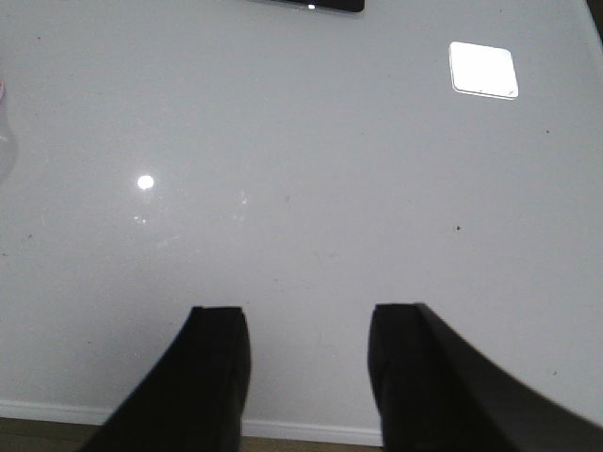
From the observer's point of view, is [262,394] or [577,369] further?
[577,369]

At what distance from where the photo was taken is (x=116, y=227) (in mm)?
368

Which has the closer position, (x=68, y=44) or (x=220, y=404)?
(x=220, y=404)

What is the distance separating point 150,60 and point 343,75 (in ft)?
0.629

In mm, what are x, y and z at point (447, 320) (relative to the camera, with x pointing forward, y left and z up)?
(364, -116, -82)

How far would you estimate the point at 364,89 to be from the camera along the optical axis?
0.471 metres

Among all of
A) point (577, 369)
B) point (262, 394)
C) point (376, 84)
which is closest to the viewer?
point (262, 394)

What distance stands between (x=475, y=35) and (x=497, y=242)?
0.862 ft

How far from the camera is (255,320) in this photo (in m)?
0.347

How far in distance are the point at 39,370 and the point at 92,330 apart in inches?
1.58

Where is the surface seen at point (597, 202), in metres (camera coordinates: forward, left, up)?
(0.439, -0.280, 0.011)

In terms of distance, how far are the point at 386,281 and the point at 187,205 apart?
17.5cm

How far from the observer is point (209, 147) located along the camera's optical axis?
41.5 cm

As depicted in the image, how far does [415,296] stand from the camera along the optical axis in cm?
37.1

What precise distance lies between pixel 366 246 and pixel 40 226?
258 mm

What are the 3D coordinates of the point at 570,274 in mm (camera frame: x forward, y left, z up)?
(398, -231, -50)

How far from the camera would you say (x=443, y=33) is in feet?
1.728

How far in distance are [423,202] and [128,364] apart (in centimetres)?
27.2

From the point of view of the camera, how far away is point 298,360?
1.104 ft

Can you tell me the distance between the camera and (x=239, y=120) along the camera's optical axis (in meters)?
0.434

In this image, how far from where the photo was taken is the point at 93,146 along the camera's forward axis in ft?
1.314

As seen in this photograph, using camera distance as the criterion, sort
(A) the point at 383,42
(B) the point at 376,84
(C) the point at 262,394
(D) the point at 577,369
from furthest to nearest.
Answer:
(A) the point at 383,42 → (B) the point at 376,84 → (D) the point at 577,369 → (C) the point at 262,394
